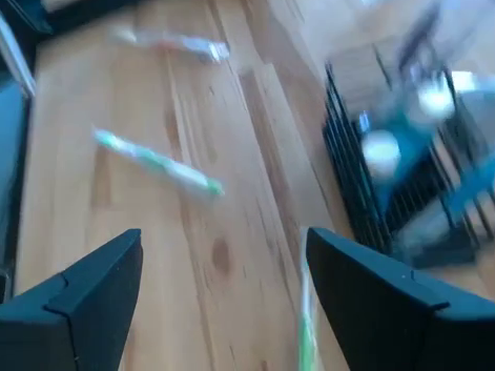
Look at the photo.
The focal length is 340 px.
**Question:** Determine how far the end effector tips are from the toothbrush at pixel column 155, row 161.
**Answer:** About 0.300 m

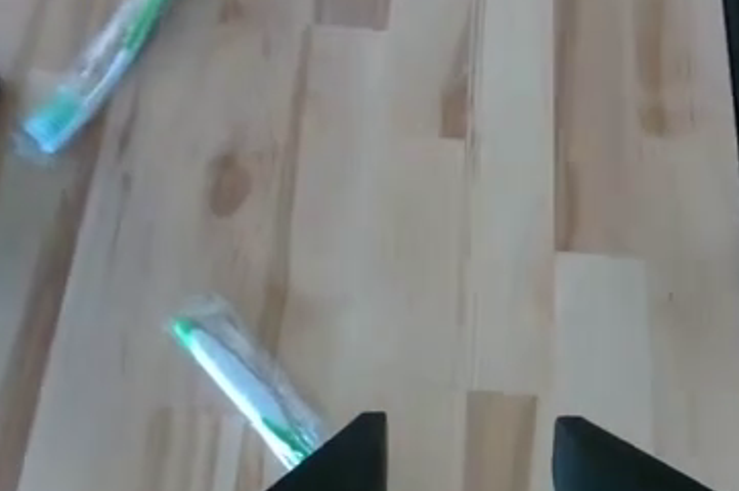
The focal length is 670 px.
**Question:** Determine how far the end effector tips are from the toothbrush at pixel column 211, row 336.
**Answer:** About 0.203 m

